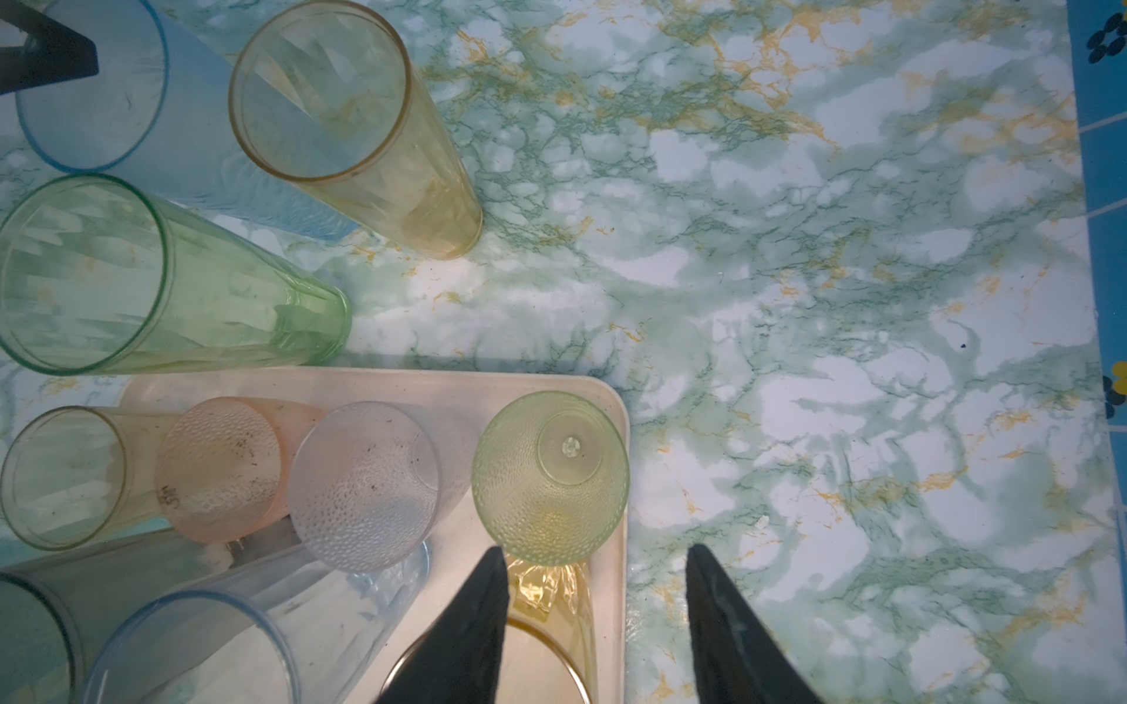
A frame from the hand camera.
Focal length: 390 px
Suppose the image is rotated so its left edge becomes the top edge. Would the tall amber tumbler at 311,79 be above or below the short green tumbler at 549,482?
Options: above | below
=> above
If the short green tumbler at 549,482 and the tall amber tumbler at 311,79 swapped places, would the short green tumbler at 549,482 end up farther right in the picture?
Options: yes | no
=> no
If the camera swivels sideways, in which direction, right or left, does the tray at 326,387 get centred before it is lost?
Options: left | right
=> left
